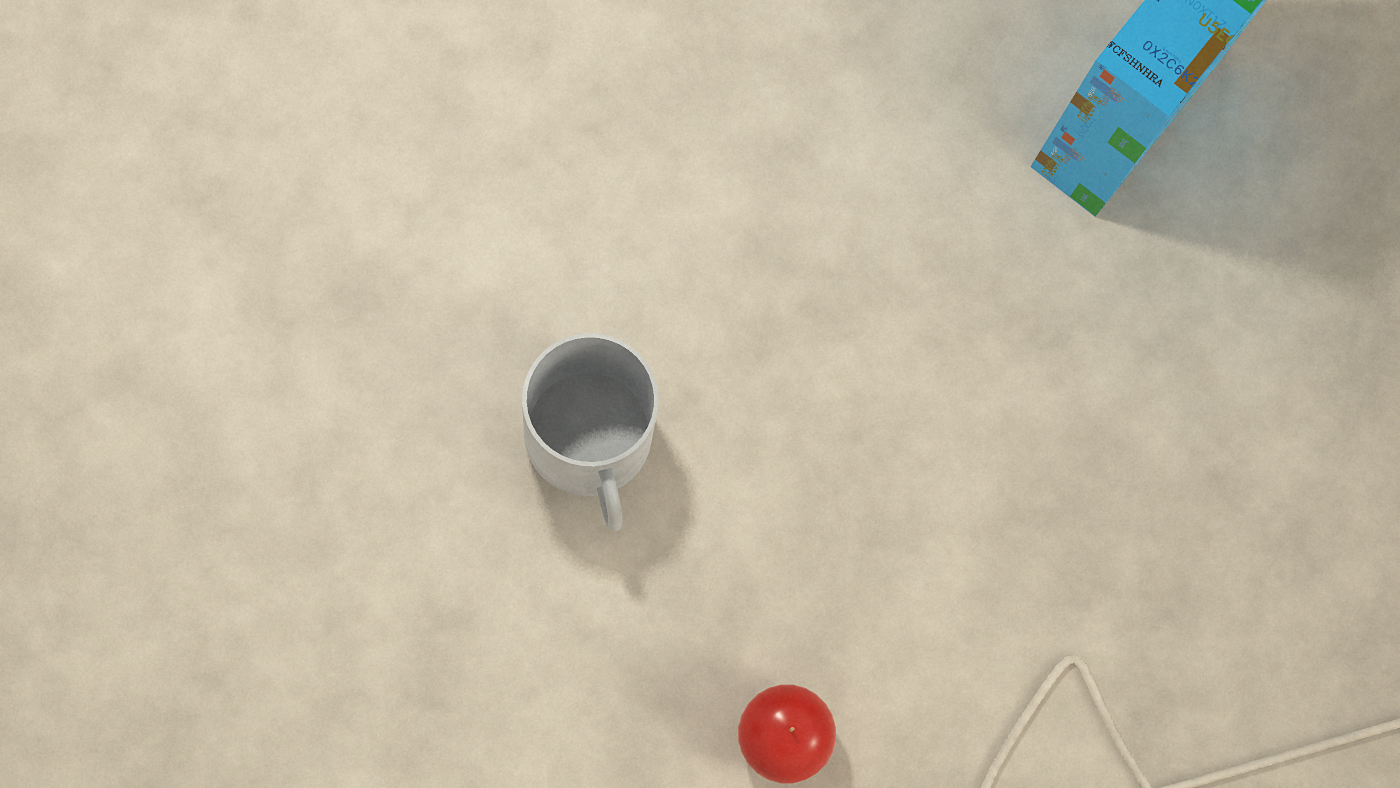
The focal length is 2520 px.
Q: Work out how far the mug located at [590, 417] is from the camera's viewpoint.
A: 1.80 m
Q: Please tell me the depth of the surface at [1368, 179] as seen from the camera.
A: 1.88 m
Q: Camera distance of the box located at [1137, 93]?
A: 1.64 m
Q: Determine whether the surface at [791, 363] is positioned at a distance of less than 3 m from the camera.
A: Yes
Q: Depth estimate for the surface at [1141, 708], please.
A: 1.78 m
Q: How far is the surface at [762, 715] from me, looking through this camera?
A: 1.71 m
